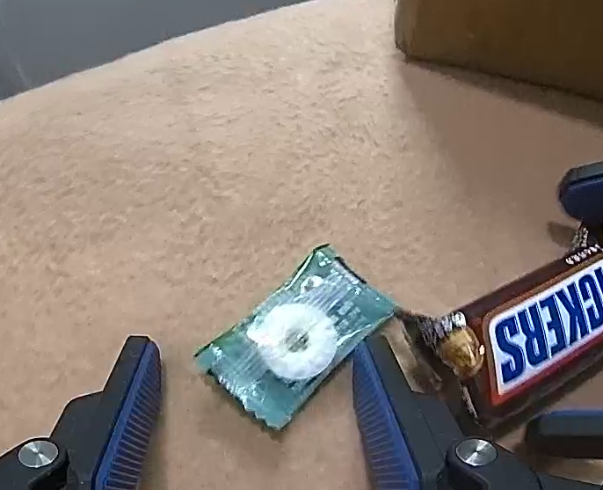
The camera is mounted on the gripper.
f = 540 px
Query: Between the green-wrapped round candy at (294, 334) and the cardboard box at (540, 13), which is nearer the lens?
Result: the green-wrapped round candy
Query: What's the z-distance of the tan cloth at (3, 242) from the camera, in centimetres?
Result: 13.8 centimetres
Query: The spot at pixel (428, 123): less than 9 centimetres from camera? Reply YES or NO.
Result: NO
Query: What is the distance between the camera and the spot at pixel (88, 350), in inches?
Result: 4.9 inches
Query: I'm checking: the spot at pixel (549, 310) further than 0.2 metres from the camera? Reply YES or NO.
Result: NO
